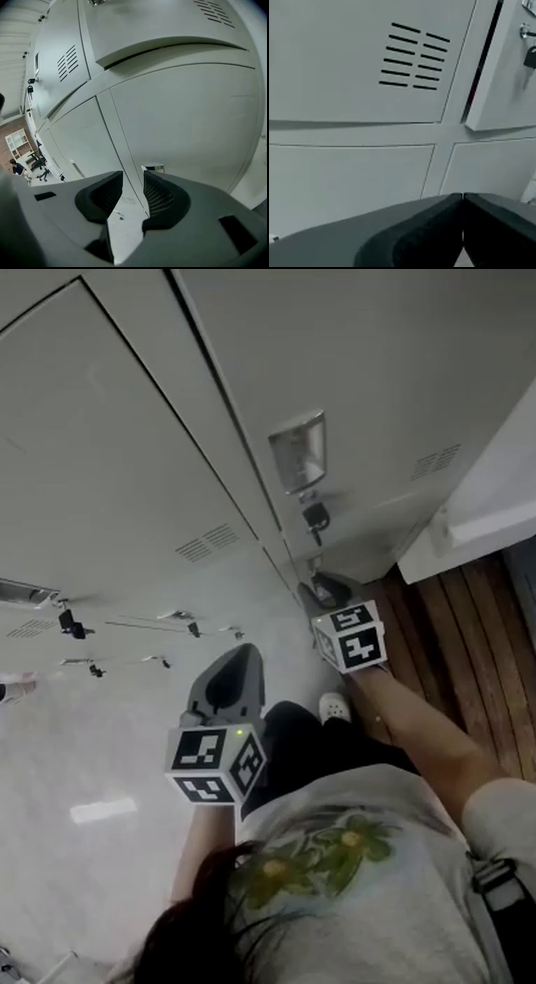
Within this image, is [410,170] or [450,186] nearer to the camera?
[410,170]

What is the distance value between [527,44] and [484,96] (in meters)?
0.095

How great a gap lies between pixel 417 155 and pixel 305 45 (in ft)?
0.570

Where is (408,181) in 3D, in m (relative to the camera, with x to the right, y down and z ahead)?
(0.006, 0.066, 0.266)

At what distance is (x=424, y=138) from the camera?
236mm

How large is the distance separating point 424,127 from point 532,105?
19.5cm

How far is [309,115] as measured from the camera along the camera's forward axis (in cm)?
17.5

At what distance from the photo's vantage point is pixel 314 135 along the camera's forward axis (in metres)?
0.194

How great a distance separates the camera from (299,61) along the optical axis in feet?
0.488

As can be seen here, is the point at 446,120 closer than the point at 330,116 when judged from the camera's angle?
No

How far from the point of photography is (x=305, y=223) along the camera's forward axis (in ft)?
0.822

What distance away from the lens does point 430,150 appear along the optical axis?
9.86 inches

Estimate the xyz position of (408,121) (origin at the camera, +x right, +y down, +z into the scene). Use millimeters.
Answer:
(6, -13, 216)

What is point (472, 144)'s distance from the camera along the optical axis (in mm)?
270

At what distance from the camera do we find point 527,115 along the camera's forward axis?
0.266 meters

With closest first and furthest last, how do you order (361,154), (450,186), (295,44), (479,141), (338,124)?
(295,44)
(338,124)
(361,154)
(479,141)
(450,186)

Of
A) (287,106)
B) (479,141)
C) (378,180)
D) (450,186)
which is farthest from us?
(450,186)

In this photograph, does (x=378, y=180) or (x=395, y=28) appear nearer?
(x=395, y=28)

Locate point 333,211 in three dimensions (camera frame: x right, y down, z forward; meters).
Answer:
(-0.093, 0.102, 0.253)

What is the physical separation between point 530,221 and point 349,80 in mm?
168

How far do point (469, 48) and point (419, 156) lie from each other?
5.92 inches

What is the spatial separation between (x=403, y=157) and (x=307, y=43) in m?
0.162

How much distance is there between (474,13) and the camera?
6.64 inches
